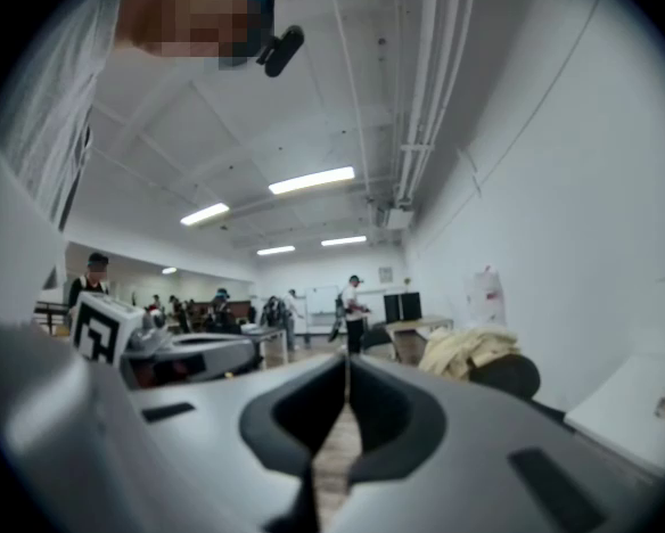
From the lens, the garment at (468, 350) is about 0.29 m away.
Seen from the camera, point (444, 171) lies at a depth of 1.94 m.
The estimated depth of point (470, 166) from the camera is 1.34 m.
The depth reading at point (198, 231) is 4.35 m.
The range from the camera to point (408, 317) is 2.63 m.
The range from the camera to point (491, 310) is 1.15 m.
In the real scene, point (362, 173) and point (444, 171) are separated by 1.62 m, point to point.
